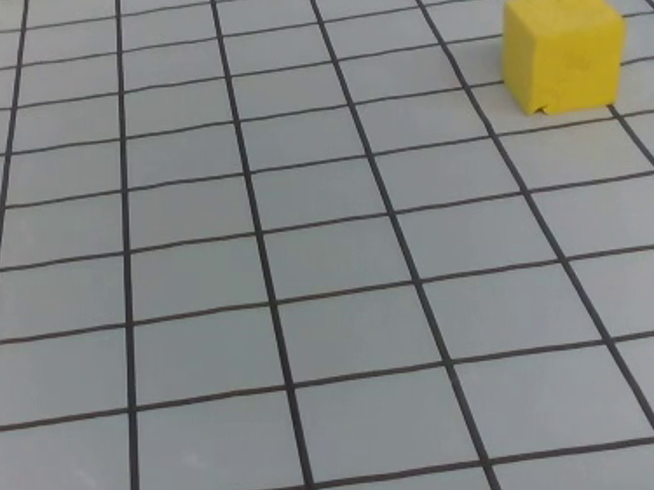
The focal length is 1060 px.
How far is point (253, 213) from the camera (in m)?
0.393
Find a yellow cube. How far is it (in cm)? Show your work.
Location: (562, 46)
Endpoints: (503, 49), (623, 49)
Apparent size = 623 - 503 = 120 px
Physical size ~ 4.6 cm
Distance = focal length * physical size / apparent size = 1060 * 4.6 / 120 = 40.6 cm
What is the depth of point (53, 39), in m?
0.521
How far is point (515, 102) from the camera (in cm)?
43.2
